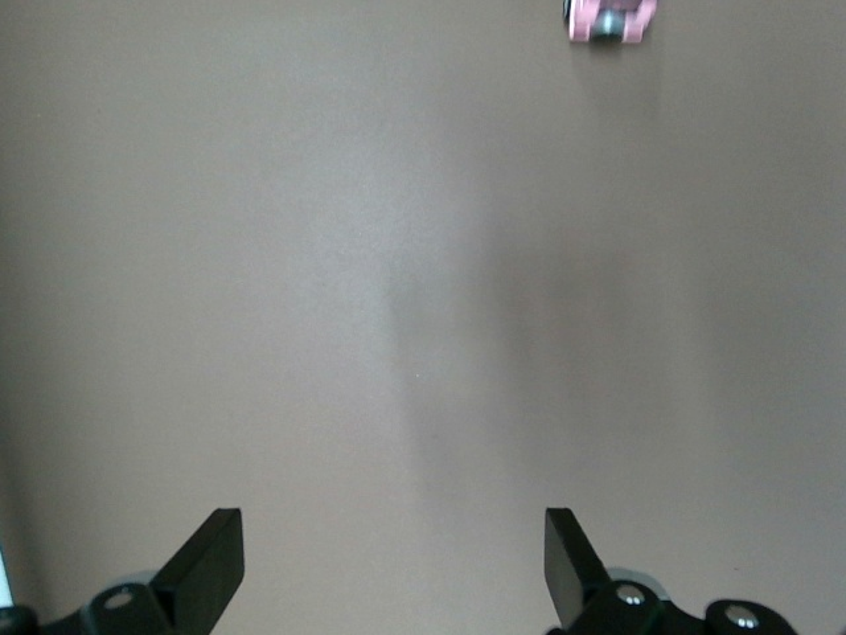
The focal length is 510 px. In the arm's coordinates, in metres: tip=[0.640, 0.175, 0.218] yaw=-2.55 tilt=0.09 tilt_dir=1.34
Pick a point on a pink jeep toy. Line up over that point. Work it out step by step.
Pink jeep toy: at (612, 20)
Going straight down, the gripper lands at: (432, 362)
Gap right in the picture ≈ 0.129 m
Gap up in the picture ≈ 0.237 m
Picture right, in the arm's axes = (cos(yaw), sin(yaw)) = (cos(-2.55), sin(-2.55)) = (-0.830, -0.558)
Picture up, in the arm's axes = (-sin(yaw), cos(yaw)) = (0.558, -0.830)
Move = gap right * picture right + gap up * picture up = 0.129 * (-0.830, -0.558) + 0.237 * (0.558, -0.830) = (0.025, -0.269) m
Goal = tip + move = (0.640, 0.175) + (0.025, -0.269) = (0.665, -0.094) m
Length of the move = sqrt(0.025^2 + (-0.269)^2) = 0.270 m
Lined up before moving (within 0.02 m)? 0.270 >= 0.02, so no
